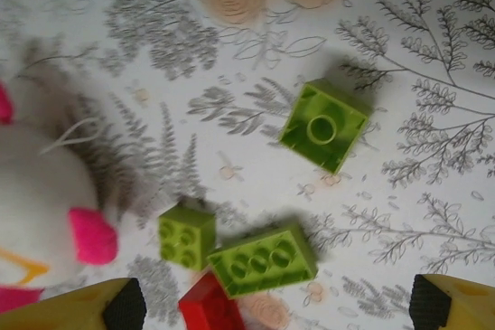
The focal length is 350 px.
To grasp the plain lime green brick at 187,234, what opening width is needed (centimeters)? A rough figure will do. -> Around 4 cm across.
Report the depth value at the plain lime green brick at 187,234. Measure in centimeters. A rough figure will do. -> About 21 cm from the camera.
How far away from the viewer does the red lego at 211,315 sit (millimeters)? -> The red lego at 211,315 sits about 218 mm away.
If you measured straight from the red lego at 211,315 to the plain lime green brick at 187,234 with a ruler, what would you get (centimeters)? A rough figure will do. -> Close to 5 cm.
